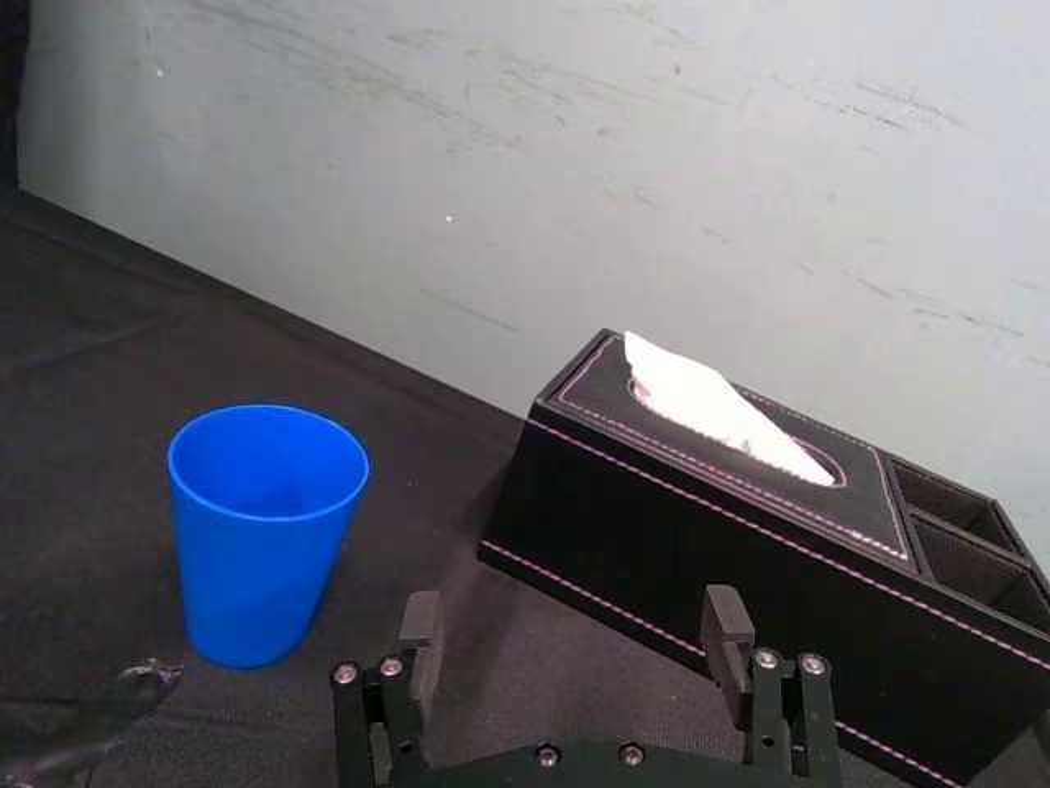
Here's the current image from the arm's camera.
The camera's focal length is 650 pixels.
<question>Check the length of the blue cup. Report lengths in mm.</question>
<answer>92</answer>
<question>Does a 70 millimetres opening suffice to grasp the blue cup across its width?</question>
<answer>Yes.</answer>
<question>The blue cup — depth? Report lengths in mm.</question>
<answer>251</answer>
